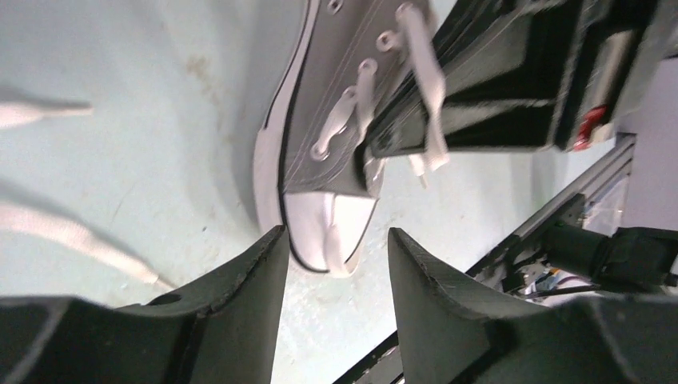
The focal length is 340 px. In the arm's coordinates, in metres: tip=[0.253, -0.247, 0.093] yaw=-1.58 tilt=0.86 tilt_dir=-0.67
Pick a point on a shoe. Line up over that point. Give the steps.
Shoe: at (318, 172)
Where the gripper would land: (285, 208)
Error right in the image ≈ 0.016 m
Error up in the image ≈ 0.019 m
Image right, in the arm's axes = (cos(yaw), sin(yaw)) = (cos(-1.58), sin(-1.58)) = (-0.009, -1.000)
Image up, in the arm's axes = (-sin(yaw), cos(yaw)) = (1.000, -0.009)
Move = error right * image right + error up * image up = 0.016 * (-0.009, -1.000) + 0.019 * (1.000, -0.009) = (0.019, -0.016) m
New position = tip + move = (0.253, -0.247) + (0.019, -0.016) = (0.272, -0.263) m
Length of the move = sqrt(0.019^2 + (-0.016)^2) = 0.025 m
Lined up before moving (within 0.02 m)? 0.025 >= 0.02, so no
